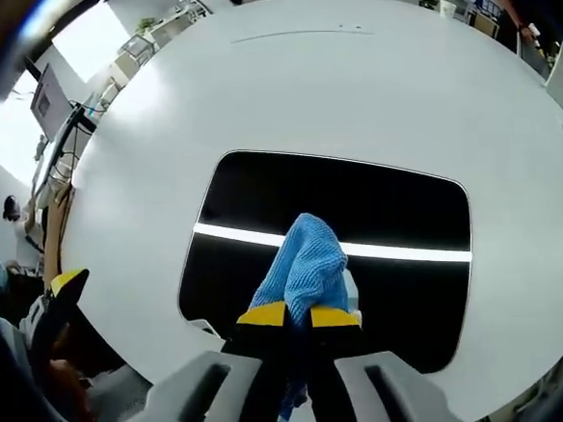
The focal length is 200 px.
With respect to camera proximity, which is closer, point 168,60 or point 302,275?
point 302,275

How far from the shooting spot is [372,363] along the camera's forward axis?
4.9cm

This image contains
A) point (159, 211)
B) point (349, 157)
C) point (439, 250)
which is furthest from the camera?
point (159, 211)

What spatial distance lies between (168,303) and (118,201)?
164mm

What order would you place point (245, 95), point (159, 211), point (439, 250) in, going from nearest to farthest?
point (439, 250), point (159, 211), point (245, 95)

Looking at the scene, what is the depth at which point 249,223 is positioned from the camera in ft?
0.514

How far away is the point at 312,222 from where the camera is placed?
0.110 meters

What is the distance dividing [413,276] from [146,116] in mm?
419

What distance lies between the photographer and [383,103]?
0.576 ft

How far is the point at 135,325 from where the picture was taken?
0.491 feet

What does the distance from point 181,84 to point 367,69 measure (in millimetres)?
298

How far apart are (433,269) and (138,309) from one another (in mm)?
272

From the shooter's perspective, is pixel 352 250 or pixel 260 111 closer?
pixel 352 250

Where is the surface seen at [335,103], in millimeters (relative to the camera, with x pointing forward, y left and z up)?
(185, -55, 112)

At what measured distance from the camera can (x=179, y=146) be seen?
0.689ft

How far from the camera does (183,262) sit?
16.1 centimetres

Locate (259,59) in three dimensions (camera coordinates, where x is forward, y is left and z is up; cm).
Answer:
(24.6, 3.4, 23.3)

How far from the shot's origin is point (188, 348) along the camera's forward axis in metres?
0.134

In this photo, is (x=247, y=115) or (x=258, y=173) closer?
(x=258, y=173)

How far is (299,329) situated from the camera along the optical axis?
86 mm

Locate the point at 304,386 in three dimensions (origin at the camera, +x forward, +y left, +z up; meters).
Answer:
(0.075, -0.011, -0.091)

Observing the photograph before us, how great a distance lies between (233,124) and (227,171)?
6.2cm

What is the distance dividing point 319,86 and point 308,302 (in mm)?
219
